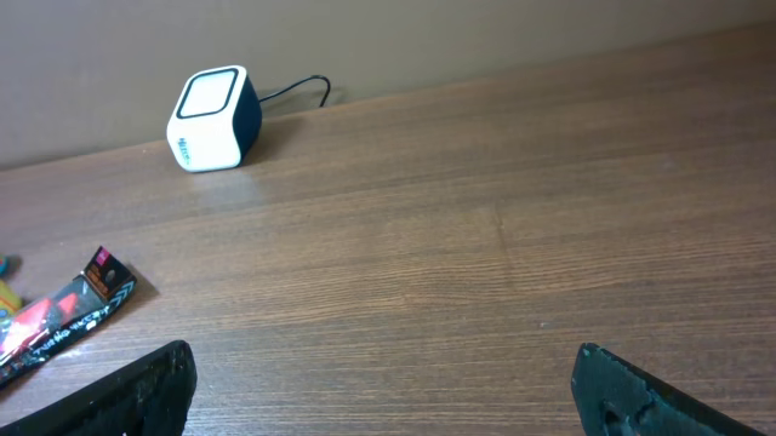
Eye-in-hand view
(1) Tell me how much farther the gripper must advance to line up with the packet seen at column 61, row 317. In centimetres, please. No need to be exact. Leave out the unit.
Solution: 17
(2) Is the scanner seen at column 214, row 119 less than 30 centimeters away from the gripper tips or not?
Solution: no
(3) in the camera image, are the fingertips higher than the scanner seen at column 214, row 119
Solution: no
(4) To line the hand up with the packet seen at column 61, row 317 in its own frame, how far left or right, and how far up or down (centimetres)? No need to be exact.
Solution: left: 26, down: 13
